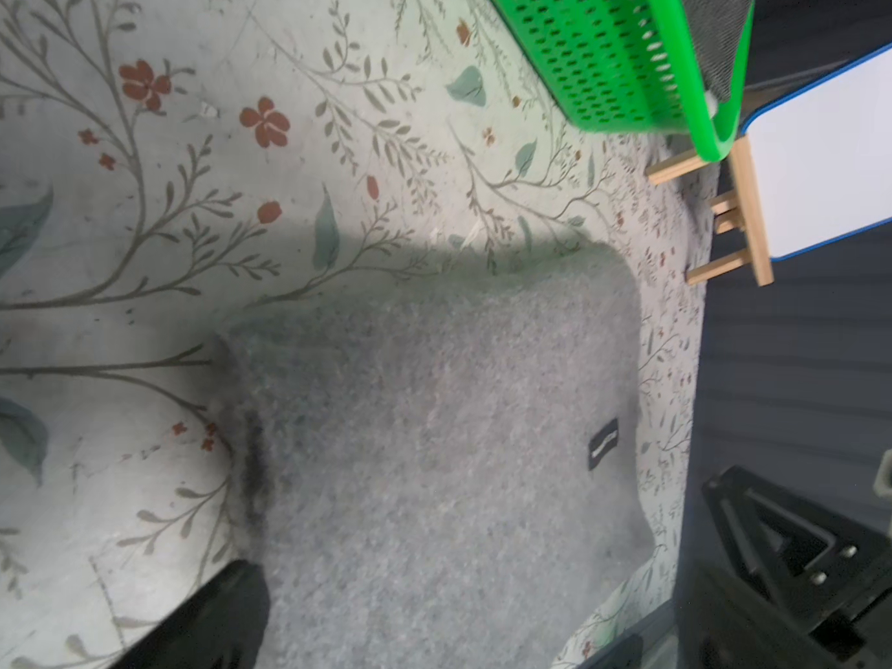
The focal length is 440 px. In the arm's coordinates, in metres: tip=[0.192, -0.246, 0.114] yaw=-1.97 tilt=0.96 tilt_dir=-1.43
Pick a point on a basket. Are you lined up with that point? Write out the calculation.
Basket: at (589, 4)
Where the gripper would land if lowered vertically: (307, 500)
Gap right in the image ≈ 0.134 m
Gap up in the image ≈ 0.194 m
Image right, in the arm's axes = (cos(yaw), sin(yaw)) = (cos(-1.97), sin(-1.97)) = (-0.389, -0.921)
Image up, in the arm's axes = (-sin(yaw), cos(yaw)) = (0.921, -0.389)
Move = gap right · image right + gap up · image up = 0.134 · (-0.389, -0.921) + 0.194 · (0.921, -0.389) = (0.127, -0.199) m
New position = tip + move = (0.192, -0.246) + (0.127, -0.199) = (0.319, -0.445) m
Length of the move = √(0.127² + (-0.199)²) = 0.236 m
Lined up (within 0.02 m)? 0.236 ≥ 0.02, so no
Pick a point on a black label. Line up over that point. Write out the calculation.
Black label: at (602, 443)
Where the gripper would land if lowered vertically: (307, 500)
Gap right in the image ≈ 0.209 m
Gap up in the image ≈ -0.028 m (measured in the arm's xy plane; from this camera angle, the point appears above the landing spot)
Image right, in the arm's axes = (cos(yaw), sin(yaw)) = (cos(-1.97), sin(-1.97)) = (-0.389, -0.921)
Image up, in the arm's axes = (-sin(yaw), cos(yaw)) = (0.921, -0.389)
Move = gap right · image right + gap up · image up = 0.209 · (-0.389, -0.921) + (-0.028) · (0.921, -0.389) = (-0.107, -0.182) m
New position = tip + move = (0.192, -0.246) + (-0.107, -0.182) = (0.085, -0.428) m
Length of the move = √((-0.107)² + (-0.182)²) = 0.211 m
Lined up to begin with (within 0.02 m)? 0.211 ≥ 0.02, so no
